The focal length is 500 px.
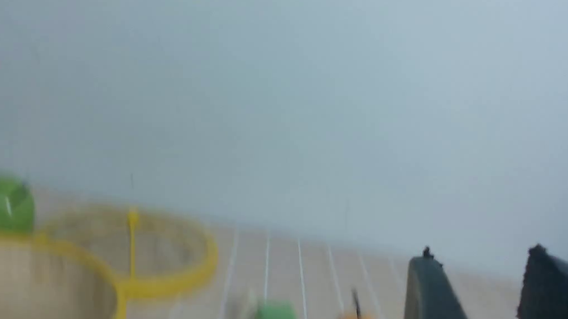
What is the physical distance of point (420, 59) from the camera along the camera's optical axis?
67.5 centimetres

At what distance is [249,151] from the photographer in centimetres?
71.2

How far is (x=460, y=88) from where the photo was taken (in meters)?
0.686

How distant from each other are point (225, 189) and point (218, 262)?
125mm

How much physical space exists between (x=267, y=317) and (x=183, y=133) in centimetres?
31.8

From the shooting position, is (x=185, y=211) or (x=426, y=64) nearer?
(x=426, y=64)

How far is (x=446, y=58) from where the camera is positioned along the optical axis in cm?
67.5

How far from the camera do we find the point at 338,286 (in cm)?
62.5

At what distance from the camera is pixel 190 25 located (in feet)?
2.172

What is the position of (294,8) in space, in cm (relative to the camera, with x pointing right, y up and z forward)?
(1.4, 19.4, 65.5)

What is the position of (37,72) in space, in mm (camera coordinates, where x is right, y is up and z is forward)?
(-329, 117, 681)

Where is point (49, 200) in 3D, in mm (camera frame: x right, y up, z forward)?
(-323, -57, 699)

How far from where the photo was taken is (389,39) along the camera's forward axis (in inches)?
26.28

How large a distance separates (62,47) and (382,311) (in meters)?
0.525

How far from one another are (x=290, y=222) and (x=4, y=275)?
1.248 feet

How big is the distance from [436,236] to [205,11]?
0.454m

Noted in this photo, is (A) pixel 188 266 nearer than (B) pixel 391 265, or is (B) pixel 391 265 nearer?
(A) pixel 188 266

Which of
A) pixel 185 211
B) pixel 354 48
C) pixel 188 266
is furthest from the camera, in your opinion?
pixel 185 211

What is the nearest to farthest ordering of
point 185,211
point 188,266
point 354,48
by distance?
point 188,266 → point 354,48 → point 185,211

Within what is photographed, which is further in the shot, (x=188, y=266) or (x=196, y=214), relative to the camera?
(x=196, y=214)

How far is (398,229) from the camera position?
0.742 metres

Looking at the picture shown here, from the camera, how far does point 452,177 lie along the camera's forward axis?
72.1 cm

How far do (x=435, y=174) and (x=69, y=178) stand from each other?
52.1 cm
